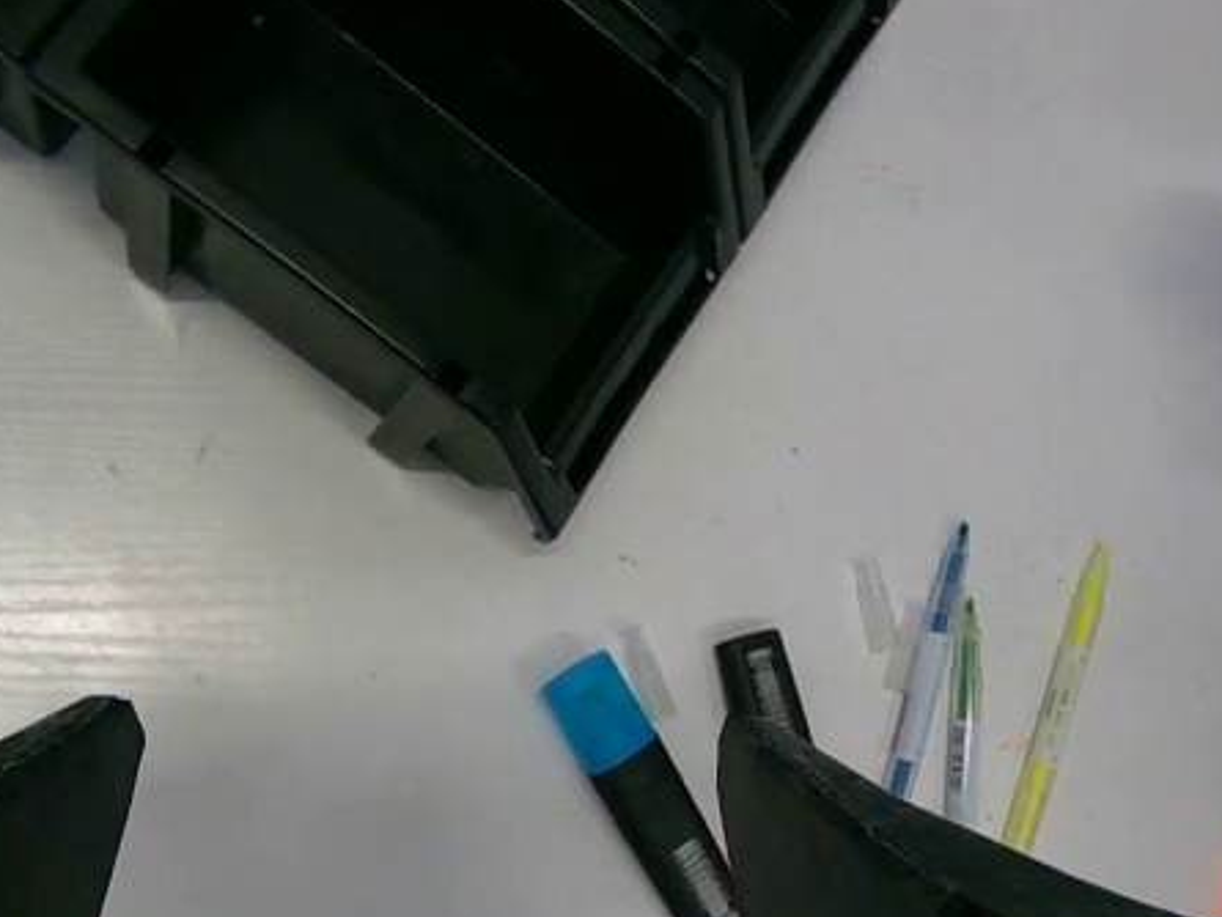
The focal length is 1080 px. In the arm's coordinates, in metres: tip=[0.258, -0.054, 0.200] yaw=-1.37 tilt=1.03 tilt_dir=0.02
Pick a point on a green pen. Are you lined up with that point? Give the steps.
Green pen: pixel (967, 654)
Where the gripper would land if lowered vertically: (273, 736)
Gap right in the picture ≈ 0.253 m
Gap up in the picture ≈ 0.032 m
Picture right, in the arm's axes = (cos(yaw), sin(yaw)) = (cos(-1.37), sin(-1.37)) = (0.199, -0.980)
Picture up, in the arm's axes = (-sin(yaw), cos(yaw)) = (0.980, 0.199)
Move = gap right × picture right + gap up × picture up = 0.253 × (0.199, -0.980) + 0.032 × (0.980, 0.199) = (0.082, -0.242) m
New position = tip + move = (0.258, -0.054) + (0.082, -0.242) = (0.340, -0.296) m
Distance to move = √(0.082² + (-0.242)²) = 0.256 m
Lined up (within 0.02 m)? 0.256 ≥ 0.02, so no
